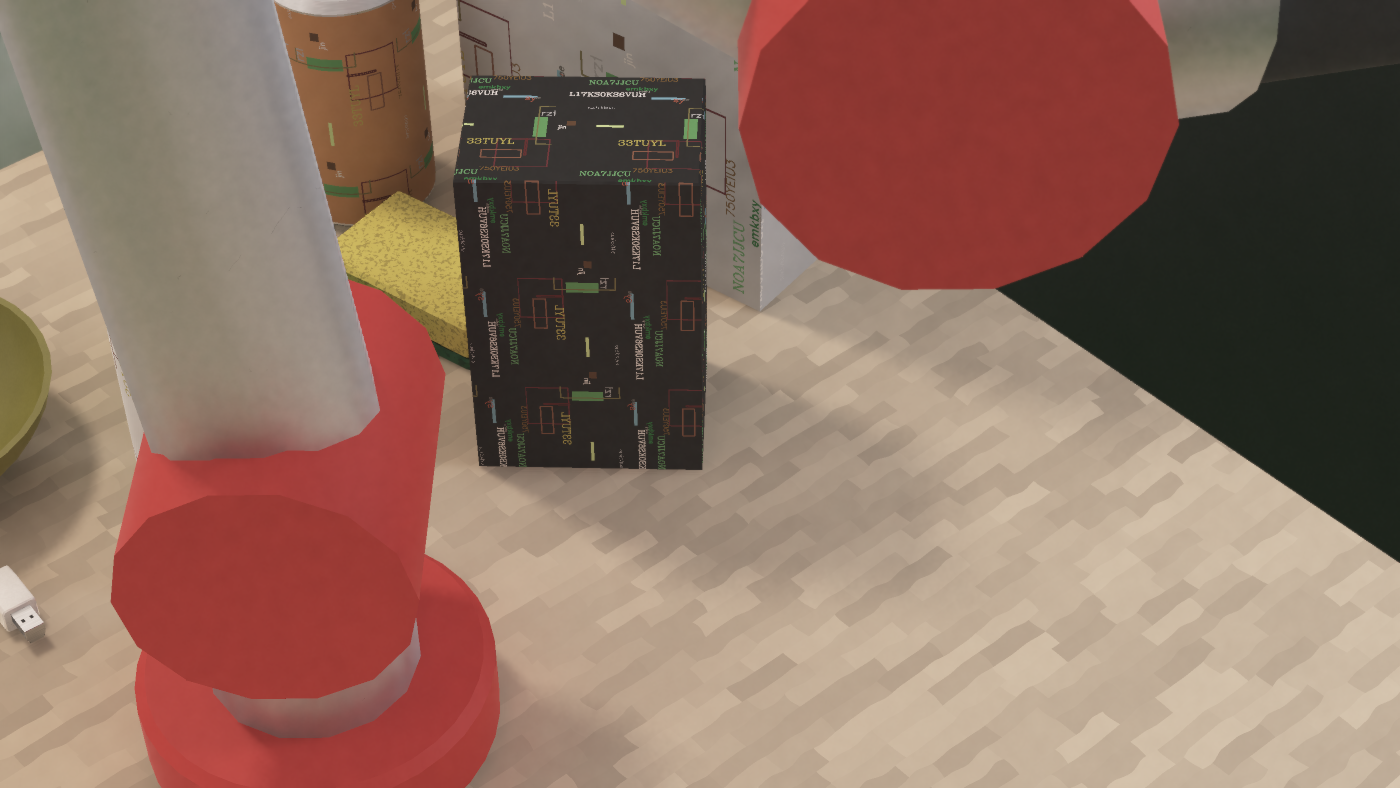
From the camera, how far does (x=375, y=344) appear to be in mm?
832

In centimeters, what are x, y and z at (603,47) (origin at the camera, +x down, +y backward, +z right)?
(-14.6, -105.2, -4.1)

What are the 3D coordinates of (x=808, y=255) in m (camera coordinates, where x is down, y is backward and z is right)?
(-0.061, -1.104, 0.048)

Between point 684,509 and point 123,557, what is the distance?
0.910 ft

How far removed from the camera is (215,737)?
87.3 cm

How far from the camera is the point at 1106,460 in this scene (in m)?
1.02

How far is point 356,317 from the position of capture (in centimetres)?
79.7

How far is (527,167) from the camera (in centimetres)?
92.4

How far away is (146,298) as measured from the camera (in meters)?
0.74

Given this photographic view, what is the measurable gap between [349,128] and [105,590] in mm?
239

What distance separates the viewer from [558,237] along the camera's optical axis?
935mm

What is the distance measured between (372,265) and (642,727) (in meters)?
0.26

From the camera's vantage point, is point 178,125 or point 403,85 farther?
point 403,85

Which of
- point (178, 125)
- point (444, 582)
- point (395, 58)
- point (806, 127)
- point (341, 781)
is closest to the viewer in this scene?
point (806, 127)

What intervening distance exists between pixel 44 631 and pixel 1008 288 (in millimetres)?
718

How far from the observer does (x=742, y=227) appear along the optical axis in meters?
1.06

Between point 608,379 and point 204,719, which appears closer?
point 204,719
